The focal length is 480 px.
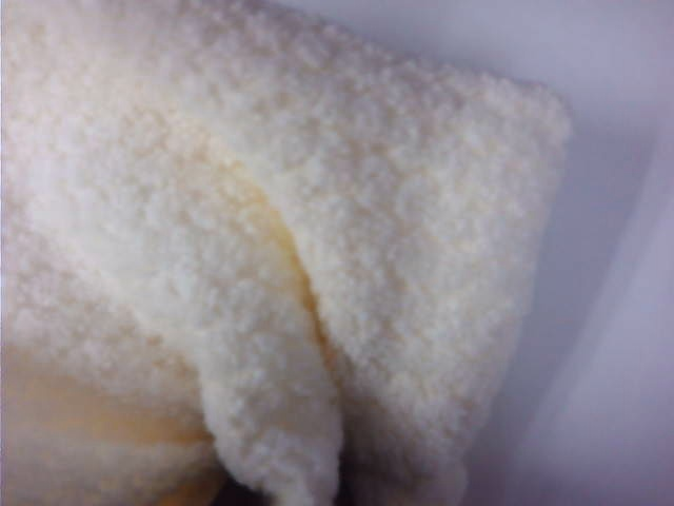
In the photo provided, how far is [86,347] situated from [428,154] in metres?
0.068

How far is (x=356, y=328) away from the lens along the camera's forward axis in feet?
0.262

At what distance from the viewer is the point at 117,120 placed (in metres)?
0.082

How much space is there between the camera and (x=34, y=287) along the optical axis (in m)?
0.084

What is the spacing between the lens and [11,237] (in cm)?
8.5

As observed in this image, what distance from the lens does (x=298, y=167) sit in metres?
0.080

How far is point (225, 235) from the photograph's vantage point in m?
0.081

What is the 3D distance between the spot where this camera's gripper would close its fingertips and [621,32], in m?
0.106

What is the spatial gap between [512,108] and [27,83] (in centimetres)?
8.3

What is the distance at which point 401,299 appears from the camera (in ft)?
0.267

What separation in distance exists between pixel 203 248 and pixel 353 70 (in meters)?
0.040

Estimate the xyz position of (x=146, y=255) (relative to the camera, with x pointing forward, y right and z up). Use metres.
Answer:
(0.081, -0.033, -0.001)

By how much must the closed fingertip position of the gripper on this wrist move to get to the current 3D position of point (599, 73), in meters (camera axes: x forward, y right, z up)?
(0.002, 0.061, 0.073)

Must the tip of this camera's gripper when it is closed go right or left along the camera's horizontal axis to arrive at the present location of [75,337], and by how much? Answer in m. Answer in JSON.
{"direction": "left", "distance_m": 0.038}

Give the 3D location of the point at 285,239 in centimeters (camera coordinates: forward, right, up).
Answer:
(8.4, -1.0, 0.2)

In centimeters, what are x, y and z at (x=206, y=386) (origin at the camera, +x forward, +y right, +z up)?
(7.6, -2.1, -2.1)

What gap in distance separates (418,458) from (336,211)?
1.83 inches

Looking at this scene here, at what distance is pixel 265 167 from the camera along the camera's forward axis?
8.1 centimetres

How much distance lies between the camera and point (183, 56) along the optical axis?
0.266 feet

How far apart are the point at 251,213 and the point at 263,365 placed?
26 millimetres

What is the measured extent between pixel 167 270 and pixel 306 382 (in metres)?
0.029
